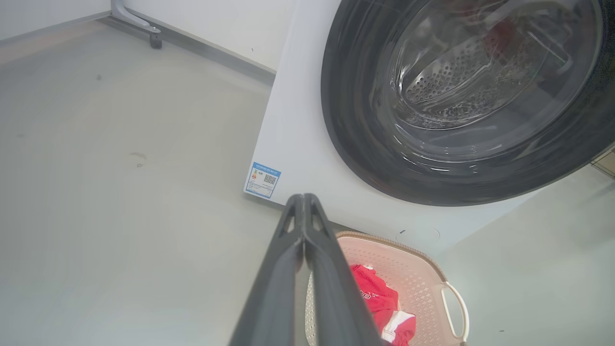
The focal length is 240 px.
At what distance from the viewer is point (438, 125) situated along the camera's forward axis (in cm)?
42.7

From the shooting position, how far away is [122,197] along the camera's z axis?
20.86 inches

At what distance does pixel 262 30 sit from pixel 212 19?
0.217 m

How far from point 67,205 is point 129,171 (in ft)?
0.470

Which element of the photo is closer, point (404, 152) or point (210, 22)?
point (404, 152)

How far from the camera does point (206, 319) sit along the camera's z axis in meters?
0.437

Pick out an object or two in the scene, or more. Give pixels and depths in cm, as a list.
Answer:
- basket [408, 269]: 55.3 cm

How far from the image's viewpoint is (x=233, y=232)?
575 millimetres

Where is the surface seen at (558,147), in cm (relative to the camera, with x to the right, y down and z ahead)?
(39.1, -5.7, 34.6)

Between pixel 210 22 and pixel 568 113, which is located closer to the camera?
pixel 568 113

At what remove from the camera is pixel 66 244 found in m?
0.428

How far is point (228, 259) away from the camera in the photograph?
1.732 ft

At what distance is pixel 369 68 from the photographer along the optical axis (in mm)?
350

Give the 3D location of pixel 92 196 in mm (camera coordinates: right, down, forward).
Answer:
(-474, 26, 508)

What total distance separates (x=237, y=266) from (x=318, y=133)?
1.110 feet

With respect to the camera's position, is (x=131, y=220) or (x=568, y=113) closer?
(x=568, y=113)

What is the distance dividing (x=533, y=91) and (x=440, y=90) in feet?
0.458

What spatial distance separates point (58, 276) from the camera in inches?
15.43
